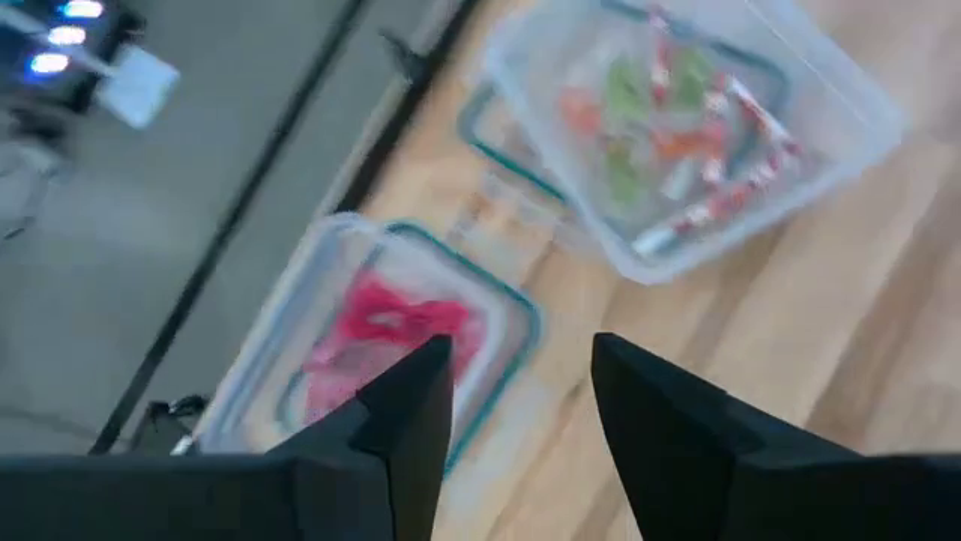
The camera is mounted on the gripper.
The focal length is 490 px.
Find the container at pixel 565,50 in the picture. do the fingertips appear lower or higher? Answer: lower
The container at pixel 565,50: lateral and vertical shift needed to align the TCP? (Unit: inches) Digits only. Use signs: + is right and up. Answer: 2.5, 3.8
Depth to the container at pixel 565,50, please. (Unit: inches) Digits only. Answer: 17.5
